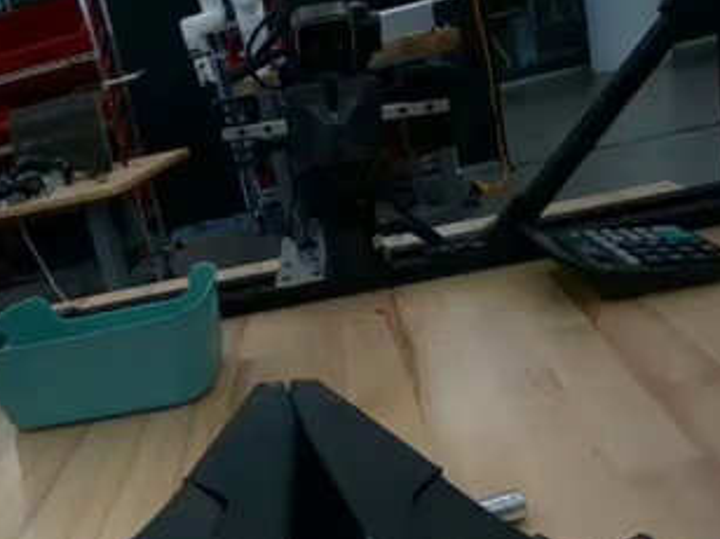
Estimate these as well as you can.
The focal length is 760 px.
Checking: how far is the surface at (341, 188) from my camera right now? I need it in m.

0.74 m

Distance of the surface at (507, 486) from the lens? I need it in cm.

42 cm

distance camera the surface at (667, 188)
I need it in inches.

33 in

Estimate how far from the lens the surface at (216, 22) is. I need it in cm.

251 cm

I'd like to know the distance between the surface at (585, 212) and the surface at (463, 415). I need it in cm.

38 cm

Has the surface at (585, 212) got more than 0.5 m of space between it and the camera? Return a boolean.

True

